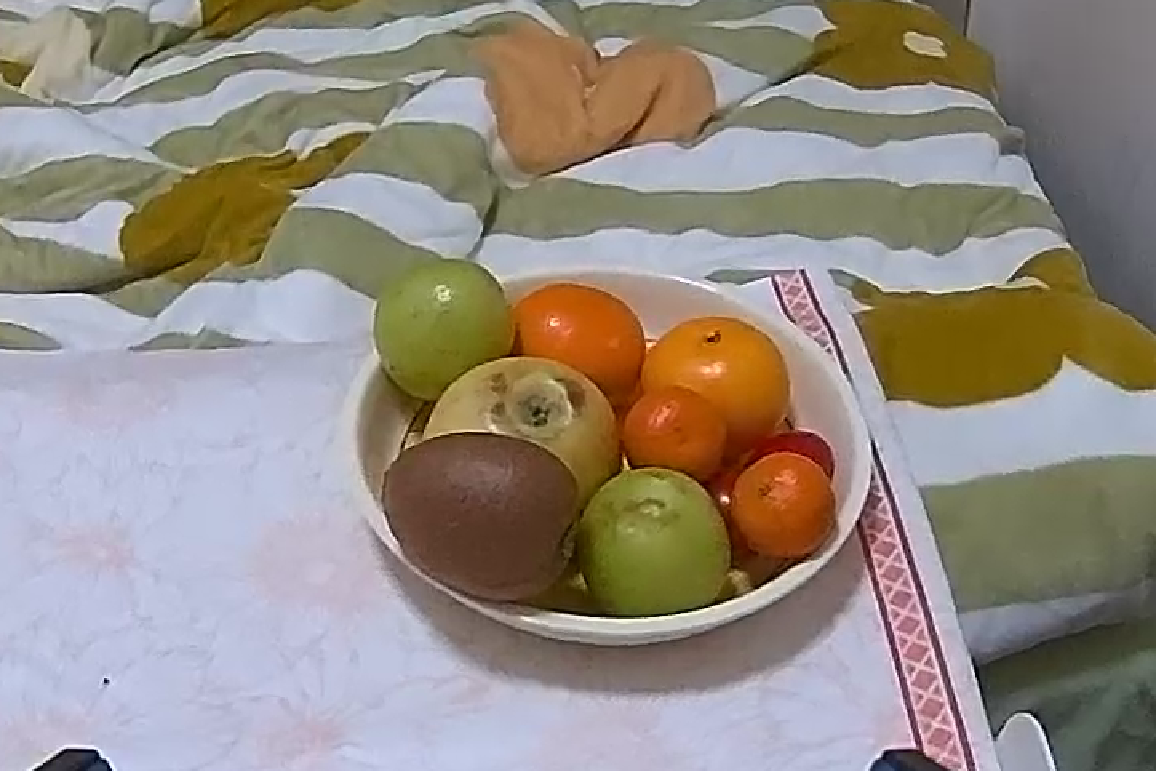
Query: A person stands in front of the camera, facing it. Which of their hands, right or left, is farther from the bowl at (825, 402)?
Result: Right.
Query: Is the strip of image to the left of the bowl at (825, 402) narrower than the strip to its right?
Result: No.
